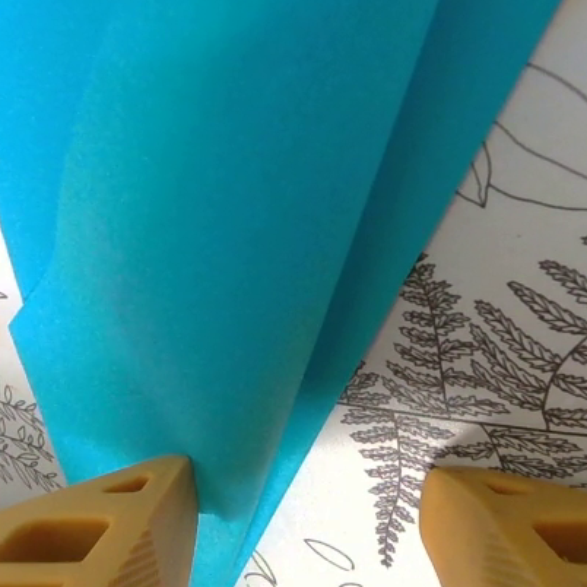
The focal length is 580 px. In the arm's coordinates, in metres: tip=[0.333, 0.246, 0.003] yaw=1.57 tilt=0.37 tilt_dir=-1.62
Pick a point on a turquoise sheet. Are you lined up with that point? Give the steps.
Turquoise sheet: pixel (231, 120)
Where the gripper would land: (327, 471)
Offset right in the picture ≈ -0.011 m
Offset up in the picture ≈ 0.057 m
Picture right, in the arm's axes = (cos(yaw), sin(yaw)) = (cos(1.57), sin(1.57)) = (0.001, 1.000)
Picture up, in the arm's axes = (-sin(yaw), cos(yaw)) = (-1.000, 0.001)
Move = offset right × picture right + offset up × picture up = -0.011 × (0.001, 1.000) + 0.057 × (-1.000, 0.001) = (-0.057, -0.011) m
Goal = tip + move = (0.333, 0.246) + (-0.057, -0.011) = (0.276, 0.235) m
Distance to move = √((-0.057)² + (-0.011)²) = 0.058 m
Lined up (within 0.02 m)? 0.058 ≥ 0.02, so no
